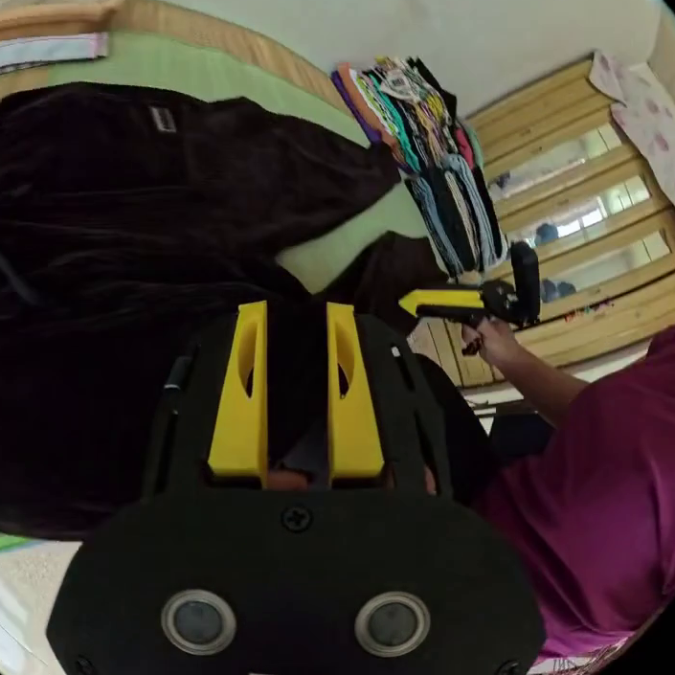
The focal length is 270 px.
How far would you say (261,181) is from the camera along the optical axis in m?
0.343

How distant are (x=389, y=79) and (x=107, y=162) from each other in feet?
3.386

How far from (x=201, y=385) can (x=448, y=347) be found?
2.301 metres

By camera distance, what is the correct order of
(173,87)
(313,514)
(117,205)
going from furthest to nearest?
(173,87)
(117,205)
(313,514)

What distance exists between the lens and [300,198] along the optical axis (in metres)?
0.404

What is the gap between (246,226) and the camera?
30.3 cm

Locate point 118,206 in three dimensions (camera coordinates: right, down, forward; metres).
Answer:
(-0.204, -0.123, 0.179)

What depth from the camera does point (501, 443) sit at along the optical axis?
106.0 centimetres

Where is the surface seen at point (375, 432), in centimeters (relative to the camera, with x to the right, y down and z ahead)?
(1.1, 2.7, 7.5)

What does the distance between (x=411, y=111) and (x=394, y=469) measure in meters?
1.074

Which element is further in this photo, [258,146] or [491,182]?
[491,182]

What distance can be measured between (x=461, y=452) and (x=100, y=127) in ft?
2.500

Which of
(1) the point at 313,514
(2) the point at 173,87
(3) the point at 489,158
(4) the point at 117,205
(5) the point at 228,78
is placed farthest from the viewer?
(3) the point at 489,158

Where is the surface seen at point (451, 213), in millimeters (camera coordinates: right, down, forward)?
(433, -440, 891)

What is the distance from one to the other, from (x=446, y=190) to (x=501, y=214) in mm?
1082

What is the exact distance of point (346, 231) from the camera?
49.8 cm

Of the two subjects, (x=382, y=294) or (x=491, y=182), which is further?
(x=491, y=182)

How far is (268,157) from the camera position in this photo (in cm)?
36.6

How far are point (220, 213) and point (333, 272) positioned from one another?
21.0 centimetres

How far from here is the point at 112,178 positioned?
0.567 feet

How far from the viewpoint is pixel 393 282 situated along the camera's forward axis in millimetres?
533

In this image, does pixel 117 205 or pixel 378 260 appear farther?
pixel 378 260

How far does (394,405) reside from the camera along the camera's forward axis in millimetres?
82
